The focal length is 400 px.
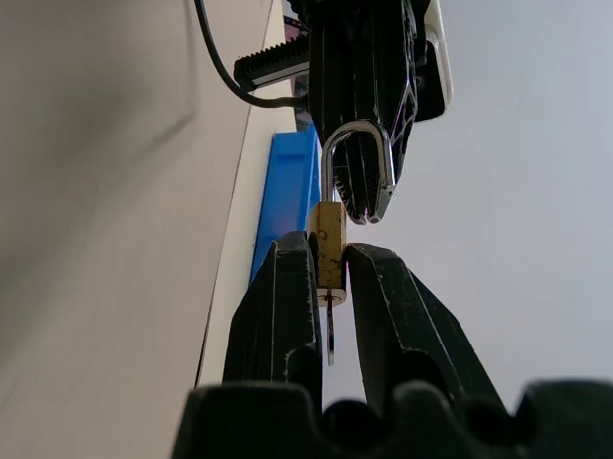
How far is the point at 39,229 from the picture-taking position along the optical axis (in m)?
0.148

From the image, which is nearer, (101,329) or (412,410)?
(412,410)

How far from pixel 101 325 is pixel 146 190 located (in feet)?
0.253

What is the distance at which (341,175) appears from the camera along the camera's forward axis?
0.120 meters

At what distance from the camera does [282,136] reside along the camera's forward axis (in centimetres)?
55.2

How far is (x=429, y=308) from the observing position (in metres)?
0.069

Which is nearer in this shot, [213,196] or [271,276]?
[271,276]

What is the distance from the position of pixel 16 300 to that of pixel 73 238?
0.036 m

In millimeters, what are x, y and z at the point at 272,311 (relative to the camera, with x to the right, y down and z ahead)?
(-6, 14, 67)

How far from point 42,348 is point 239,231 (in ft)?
0.877

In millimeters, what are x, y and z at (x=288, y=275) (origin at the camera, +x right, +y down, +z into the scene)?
(-3, 9, 75)

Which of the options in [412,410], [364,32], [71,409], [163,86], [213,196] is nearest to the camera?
[412,410]

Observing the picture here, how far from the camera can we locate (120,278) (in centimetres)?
20.2

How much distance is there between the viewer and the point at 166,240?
0.249 meters

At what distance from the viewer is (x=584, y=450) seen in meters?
0.048

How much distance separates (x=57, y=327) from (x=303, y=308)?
139 millimetres

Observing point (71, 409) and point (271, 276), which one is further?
point (71, 409)

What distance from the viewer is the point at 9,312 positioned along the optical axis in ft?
0.444

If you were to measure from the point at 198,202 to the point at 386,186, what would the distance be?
8.54 inches

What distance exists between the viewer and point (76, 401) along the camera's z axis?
169 millimetres

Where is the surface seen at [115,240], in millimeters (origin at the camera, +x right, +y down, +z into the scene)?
(-97, 5, 196)

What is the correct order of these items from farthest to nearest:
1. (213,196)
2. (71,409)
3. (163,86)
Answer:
(213,196), (163,86), (71,409)

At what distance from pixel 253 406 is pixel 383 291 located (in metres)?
0.030
